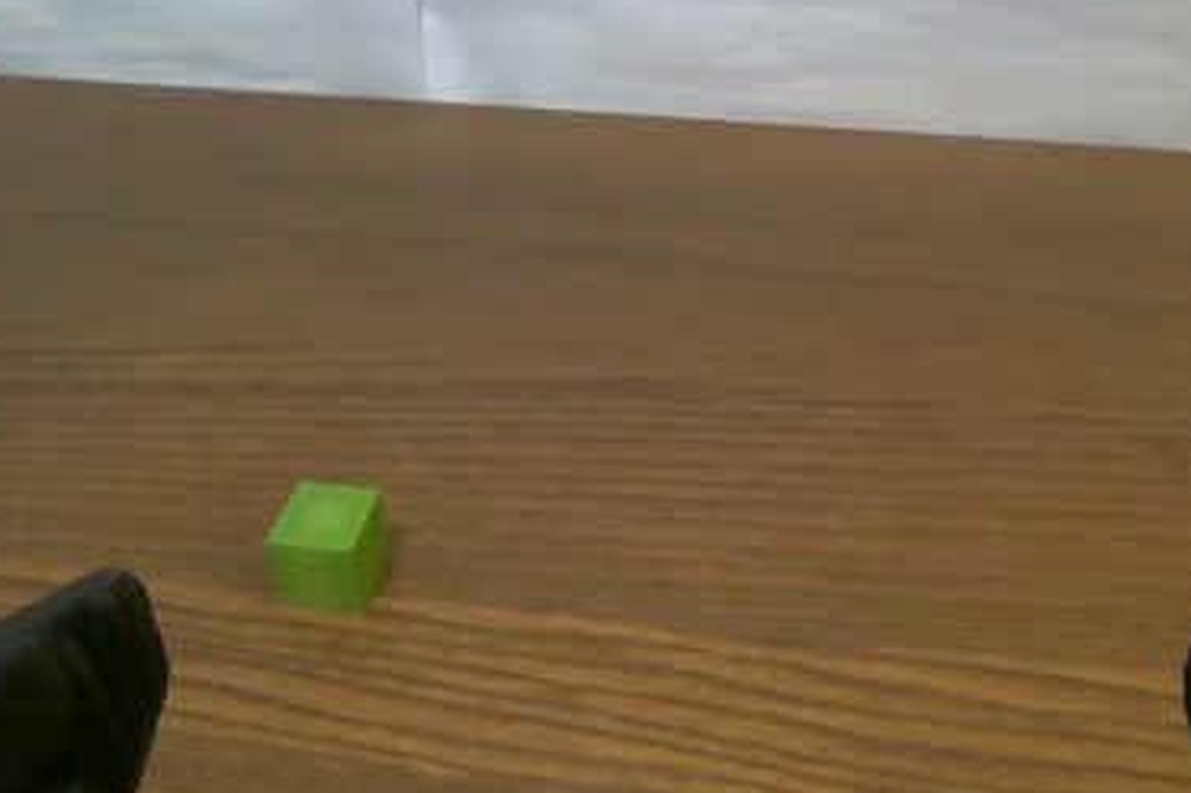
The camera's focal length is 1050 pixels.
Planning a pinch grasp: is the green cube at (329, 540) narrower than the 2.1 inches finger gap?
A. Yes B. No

A

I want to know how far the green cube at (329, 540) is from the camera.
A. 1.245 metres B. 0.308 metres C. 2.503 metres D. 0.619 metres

B

